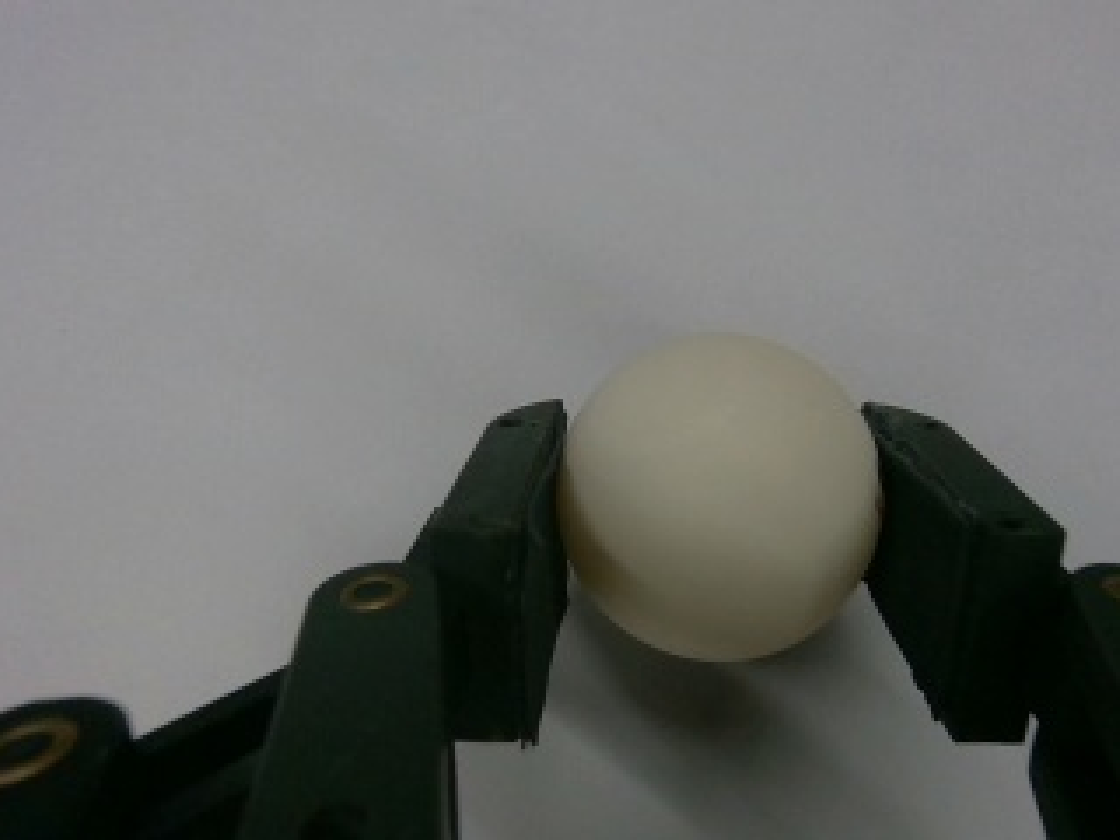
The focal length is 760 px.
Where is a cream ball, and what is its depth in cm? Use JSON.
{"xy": [715, 491], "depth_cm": 7.1}
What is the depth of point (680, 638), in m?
0.078
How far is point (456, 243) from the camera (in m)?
0.138
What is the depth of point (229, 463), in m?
0.116
